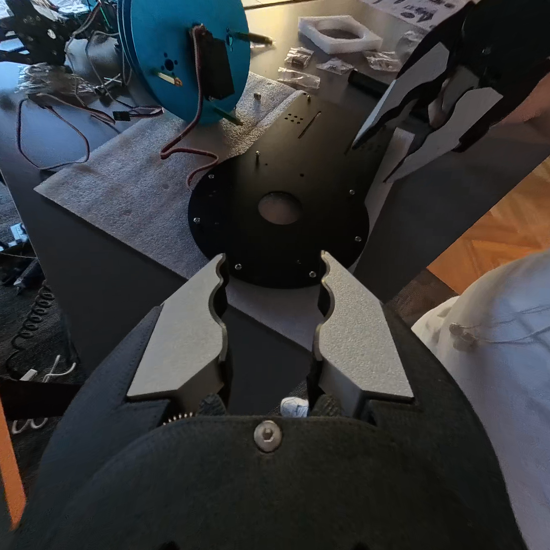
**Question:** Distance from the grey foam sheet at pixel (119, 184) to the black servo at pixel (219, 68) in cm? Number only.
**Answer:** 14.4

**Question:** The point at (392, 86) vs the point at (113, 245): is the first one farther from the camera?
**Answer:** yes

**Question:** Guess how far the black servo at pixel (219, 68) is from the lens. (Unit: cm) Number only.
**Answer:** 21.6

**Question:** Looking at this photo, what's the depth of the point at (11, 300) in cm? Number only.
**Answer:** 118.9

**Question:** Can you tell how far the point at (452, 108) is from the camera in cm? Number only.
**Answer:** 20.4

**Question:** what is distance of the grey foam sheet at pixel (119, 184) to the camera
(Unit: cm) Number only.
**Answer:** 21.7

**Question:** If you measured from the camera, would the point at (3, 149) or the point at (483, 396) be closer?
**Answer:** point at (483, 396)

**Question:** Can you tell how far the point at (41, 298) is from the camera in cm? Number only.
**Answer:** 113.6

